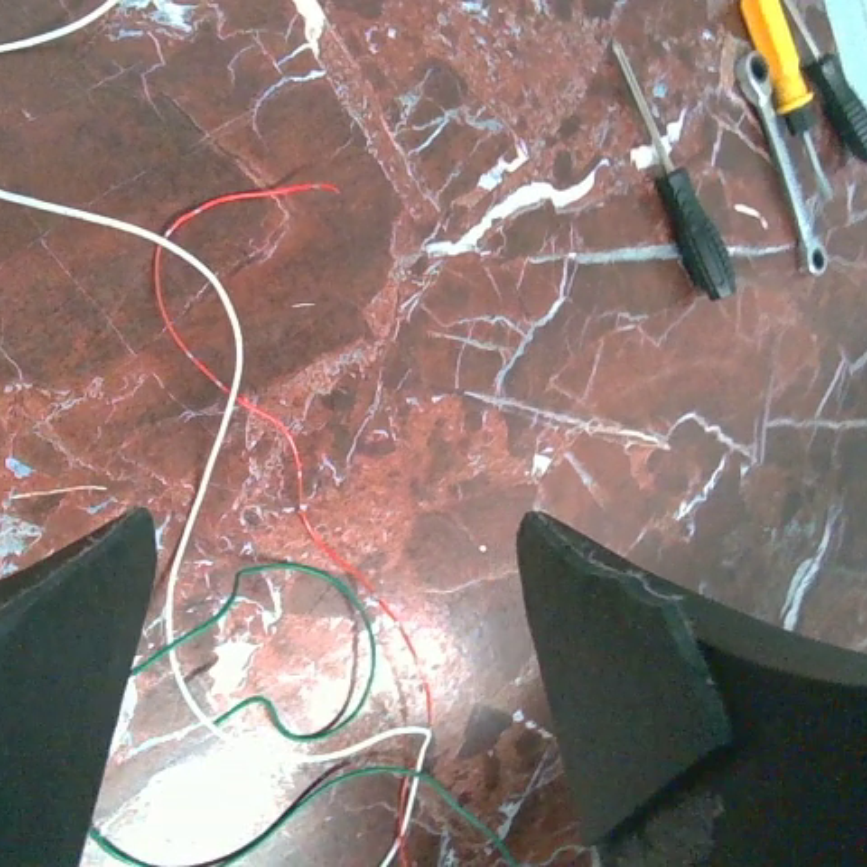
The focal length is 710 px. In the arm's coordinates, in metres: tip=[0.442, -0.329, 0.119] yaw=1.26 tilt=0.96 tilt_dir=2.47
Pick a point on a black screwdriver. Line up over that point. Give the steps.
Black screwdriver: pixel (683, 210)
Where the gripper would land: (171, 484)
Offset right in the picture ≈ 0.266 m
Offset up in the picture ≈ 0.136 m
Picture right, in the arm's axes = (cos(yaw), sin(yaw)) = (cos(1.26), sin(1.26)) = (0.306, 0.952)
Picture up, in the arm's axes = (-sin(yaw), cos(yaw)) = (-0.952, 0.306)
Move = offset right · picture right + offset up · picture up = 0.266 · (0.306, 0.952) + 0.136 · (-0.952, 0.306) = (-0.048, 0.295) m
Goal = tip + move = (0.442, -0.329) + (-0.048, 0.295) = (0.394, -0.034) m
Distance to move = √((-0.048)² + 0.295²) = 0.299 m
Lined up before moving (within 0.02 m)? 0.299 ≥ 0.02, so no
